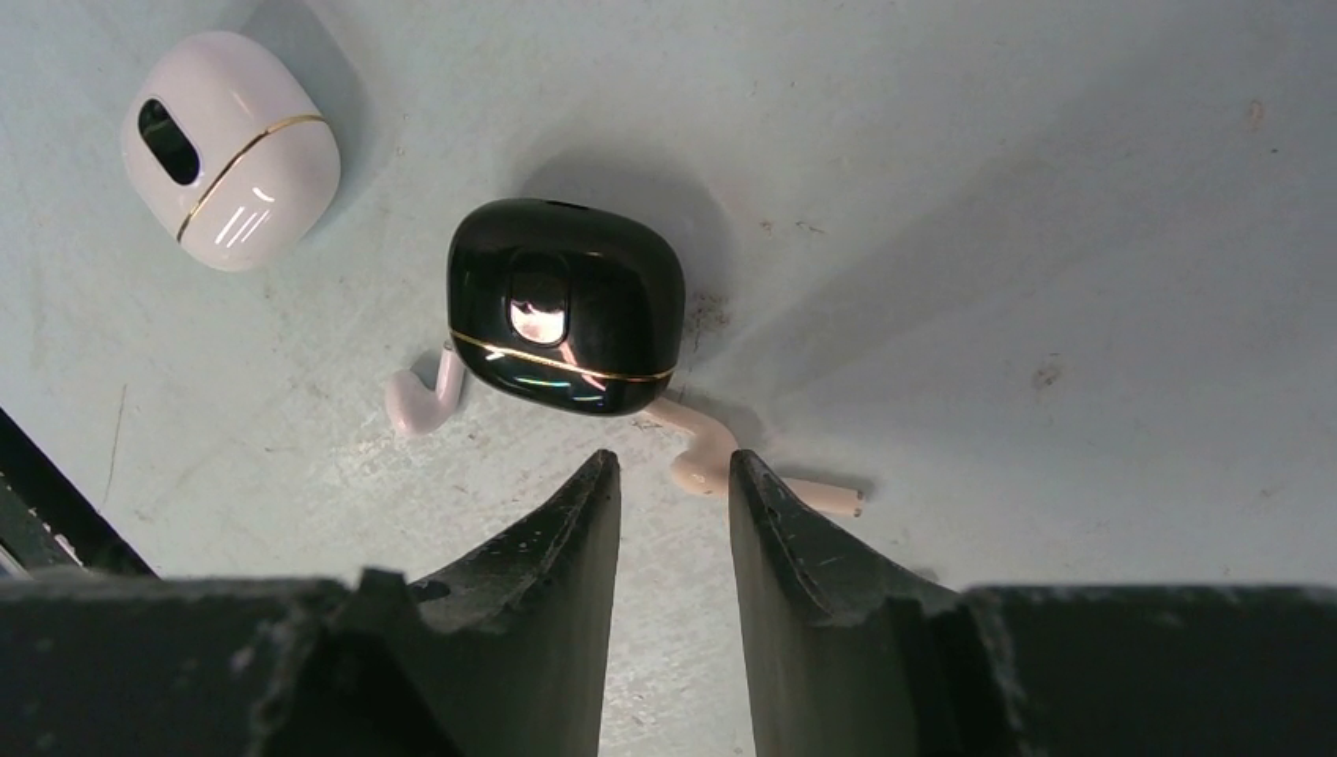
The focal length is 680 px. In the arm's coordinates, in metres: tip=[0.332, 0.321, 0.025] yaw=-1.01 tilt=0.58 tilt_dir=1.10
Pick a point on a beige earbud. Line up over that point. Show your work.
Beige earbud: pixel (699, 469)
Where the gripper would land: (692, 429)
Offset right in the picture ≈ 0.002 m
Offset up in the picture ≈ -0.010 m
Picture right, in the arm's axes = (cos(yaw), sin(yaw)) = (cos(-1.01), sin(-1.01)) = (0.532, -0.847)
Picture up, in the arm's axes = (-sin(yaw), cos(yaw)) = (0.847, 0.532)
Move = offset right × picture right + offset up × picture up = 0.002 × (0.532, -0.847) + (-0.010) × (0.847, 0.532) = (-0.007, -0.007) m
Target = tip + move = (0.332, 0.321) + (-0.007, -0.007) = (0.325, 0.314) m
Distance to move = √((-0.007)² + (-0.007)²) = 0.010 m
Lined up to begin with (within 0.02 m)? 0.010 < 0.02, so yes
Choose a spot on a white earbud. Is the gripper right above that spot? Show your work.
White earbud: pixel (420, 406)
Where the gripper would land: (692, 429)
Offset right in the picture ≈ -0.073 m
Offset up in the picture ≈ 0.000 m
Picture right, in the arm's axes = (cos(yaw), sin(yaw)) = (cos(-1.01), sin(-1.01)) = (0.532, -0.847)
Picture up, in the arm's axes = (-sin(yaw), cos(yaw)) = (0.847, 0.532)
Move = offset right × picture right + offset up × picture up = -0.073 × (0.532, -0.847) + 0.000 × (0.847, 0.532) = (-0.039, 0.062) m
Target = tip + move = (0.332, 0.321) + (-0.039, 0.062) = (0.293, 0.383) m
Distance to move = √((-0.039)² + 0.062²) = 0.073 m
Lined up (within 0.02 m)? 0.073 ≥ 0.02, so no
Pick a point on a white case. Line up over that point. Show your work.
White case: pixel (238, 201)
Where the gripper would land: (692, 429)
Offset right in the picture ≈ -0.101 m
Offset up in the picture ≈ 0.054 m
Picture right, in the arm's axes = (cos(yaw), sin(yaw)) = (cos(-1.01), sin(-1.01)) = (0.532, -0.847)
Picture up, in the arm's axes = (-sin(yaw), cos(yaw)) = (0.847, 0.532)
Move = offset right × picture right + offset up × picture up = -0.101 × (0.532, -0.847) + 0.054 × (0.847, 0.532) = (-0.008, 0.114) m
Target = tip + move = (0.332, 0.321) + (-0.008, 0.114) = (0.324, 0.435) m
Distance to move = √((-0.008)² + 0.114²) = 0.114 m
Lined up to begin with (within 0.02 m)? 0.114 ≥ 0.02, so no
